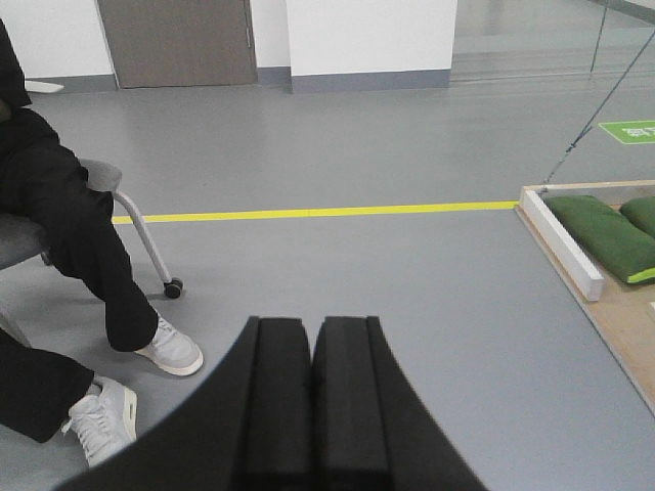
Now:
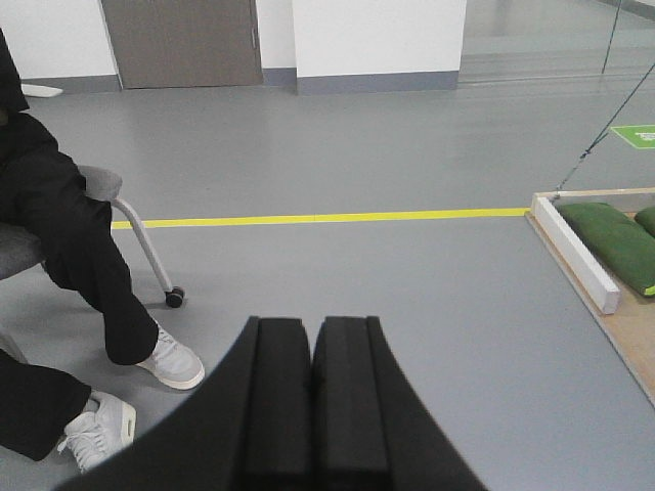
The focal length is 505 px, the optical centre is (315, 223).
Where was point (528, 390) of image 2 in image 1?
[515, 373]
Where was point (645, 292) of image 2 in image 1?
[628, 279]
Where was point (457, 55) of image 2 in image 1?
[449, 54]
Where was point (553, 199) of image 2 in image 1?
[540, 193]
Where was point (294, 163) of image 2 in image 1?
[289, 159]
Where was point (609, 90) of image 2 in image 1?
[598, 88]
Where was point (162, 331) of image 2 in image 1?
[161, 320]
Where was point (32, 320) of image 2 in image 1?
[34, 311]
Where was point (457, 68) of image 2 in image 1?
[449, 66]
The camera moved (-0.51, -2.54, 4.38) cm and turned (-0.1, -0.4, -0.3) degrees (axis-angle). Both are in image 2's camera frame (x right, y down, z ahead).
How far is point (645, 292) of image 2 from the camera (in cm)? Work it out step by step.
Match in image 1: (628, 279)
Lens distortion: small
With the camera's turn undone = (628, 279) rotated by (0.1, 0.4, 0.3) degrees = (633, 280)
Parallax in x = 633 - 645 = -12 px
Pixels from centre = 633 - 315 = 318 px
Depth = (focal length * move right - pixels from centre * move ahead) / parallax = (505 * (-0.51) - 318 * 4.38) / (-12) = (-257.55 - 1392.84) / (-12) = -1650.39 / (-12) = 137.5 cm
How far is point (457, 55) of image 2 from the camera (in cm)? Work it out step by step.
Match in image 1: (449, 54)
Lens distortion: small
With the camera's turn undone = (449, 54) rotated by (0.1, 0.4, 0.3) degrees = (454, 53)
Parallax in x = 454 - 457 = -3 px, too small to triangulate
Depth: about 293.1 cm
